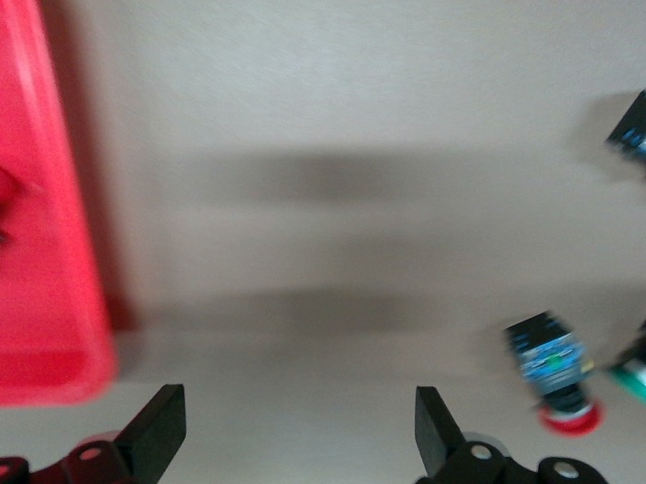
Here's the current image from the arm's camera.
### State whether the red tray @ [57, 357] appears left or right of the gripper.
left

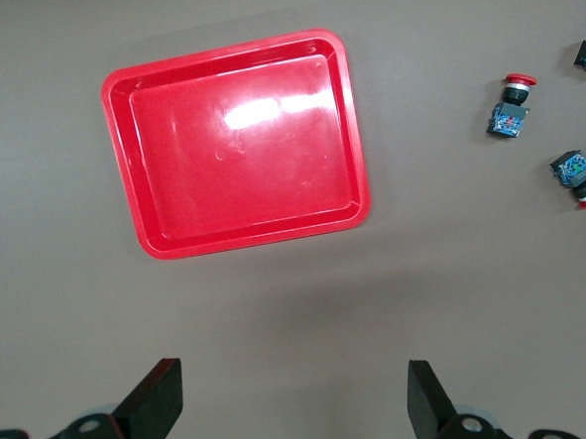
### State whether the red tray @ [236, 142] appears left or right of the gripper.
left

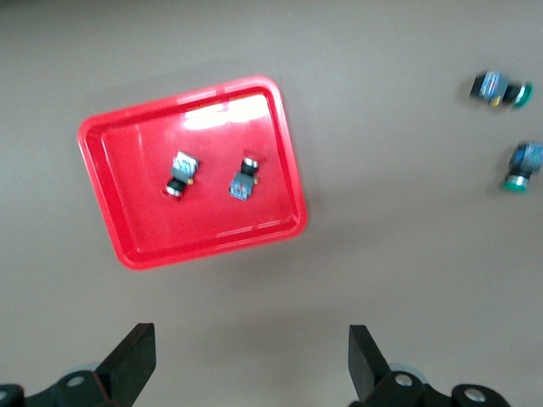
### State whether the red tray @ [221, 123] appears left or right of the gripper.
left

